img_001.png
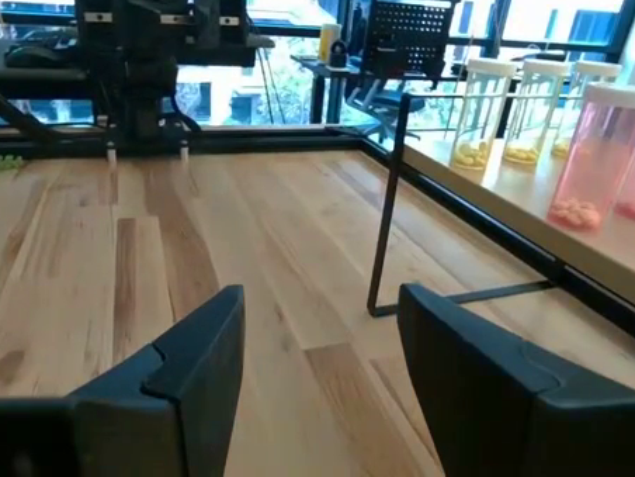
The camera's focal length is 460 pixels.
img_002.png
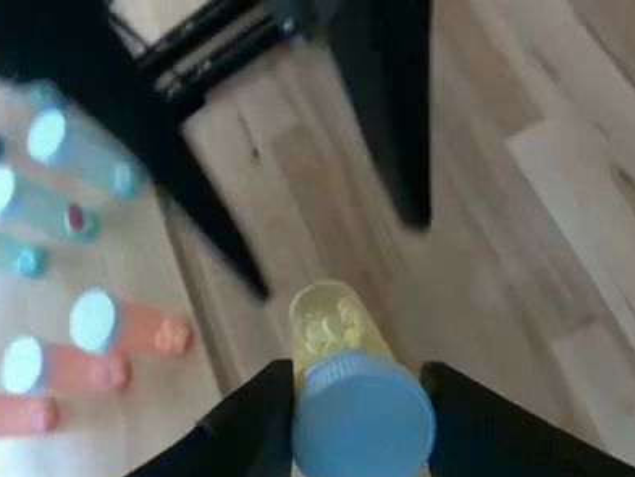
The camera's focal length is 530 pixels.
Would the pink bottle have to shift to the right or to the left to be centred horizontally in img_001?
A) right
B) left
B
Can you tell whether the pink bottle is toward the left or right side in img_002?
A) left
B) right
A
